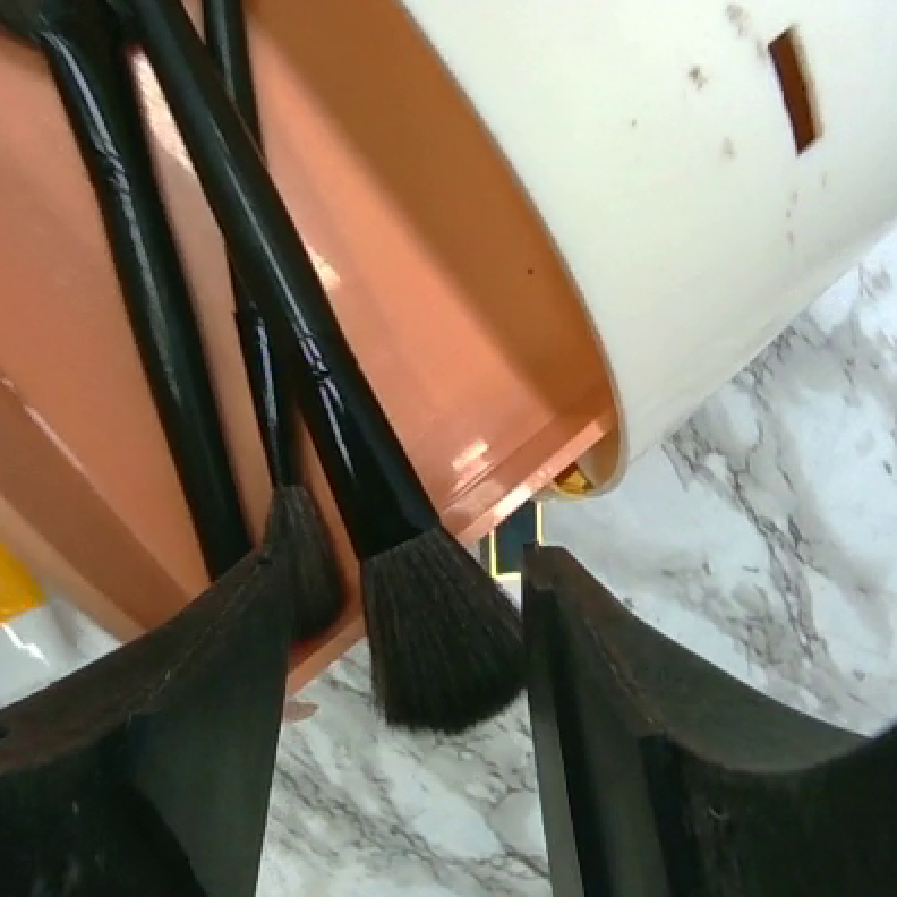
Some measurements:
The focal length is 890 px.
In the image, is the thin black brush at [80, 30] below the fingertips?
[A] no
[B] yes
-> A
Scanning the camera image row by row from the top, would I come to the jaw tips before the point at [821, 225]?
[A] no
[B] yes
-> A
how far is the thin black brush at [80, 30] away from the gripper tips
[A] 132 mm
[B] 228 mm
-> A
